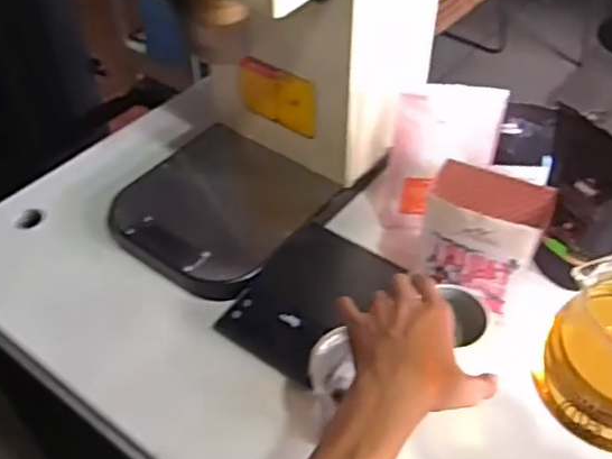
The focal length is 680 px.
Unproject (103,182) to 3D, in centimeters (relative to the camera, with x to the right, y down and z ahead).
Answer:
(-25.7, -5.9, 87.7)

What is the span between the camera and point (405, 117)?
28.29 inches

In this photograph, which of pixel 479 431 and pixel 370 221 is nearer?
pixel 479 431

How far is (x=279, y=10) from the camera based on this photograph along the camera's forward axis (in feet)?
1.870

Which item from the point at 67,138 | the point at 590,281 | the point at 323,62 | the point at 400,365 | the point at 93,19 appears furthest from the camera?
the point at 93,19

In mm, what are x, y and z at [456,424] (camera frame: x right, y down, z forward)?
(143, 185, 633)

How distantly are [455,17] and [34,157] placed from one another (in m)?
1.348

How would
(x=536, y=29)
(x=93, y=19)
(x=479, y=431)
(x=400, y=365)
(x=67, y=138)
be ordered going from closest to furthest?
(x=400, y=365)
(x=479, y=431)
(x=67, y=138)
(x=93, y=19)
(x=536, y=29)

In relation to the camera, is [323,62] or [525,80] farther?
[525,80]

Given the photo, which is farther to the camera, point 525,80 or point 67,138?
point 525,80

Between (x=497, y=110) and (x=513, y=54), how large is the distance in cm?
192.7

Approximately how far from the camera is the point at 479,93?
27.75 inches

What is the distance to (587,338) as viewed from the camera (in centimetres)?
39.8

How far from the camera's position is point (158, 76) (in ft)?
7.871

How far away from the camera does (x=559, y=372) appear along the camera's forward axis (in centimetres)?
40.4

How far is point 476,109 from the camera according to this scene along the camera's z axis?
2.330ft

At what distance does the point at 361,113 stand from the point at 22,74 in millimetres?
989

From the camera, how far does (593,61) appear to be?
2.468 meters

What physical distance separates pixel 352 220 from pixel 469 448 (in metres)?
0.320

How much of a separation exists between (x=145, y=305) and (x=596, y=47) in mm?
2256

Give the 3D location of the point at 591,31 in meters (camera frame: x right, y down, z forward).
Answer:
(1.035, -0.715, 2.447)

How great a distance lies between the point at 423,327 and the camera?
0.479 metres

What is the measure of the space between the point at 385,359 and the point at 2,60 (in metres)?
1.272
